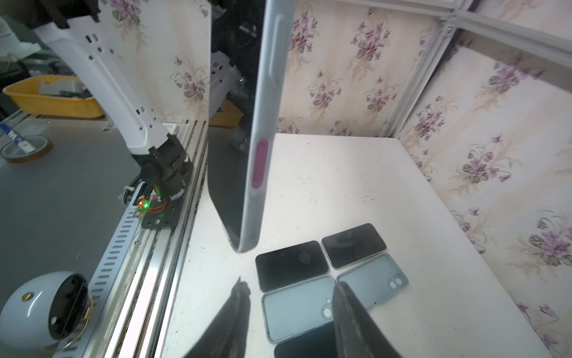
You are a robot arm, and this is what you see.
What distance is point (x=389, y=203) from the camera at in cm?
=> 58.2
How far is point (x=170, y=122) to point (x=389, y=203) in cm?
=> 76.1
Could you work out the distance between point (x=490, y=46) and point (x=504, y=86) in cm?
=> 12.2
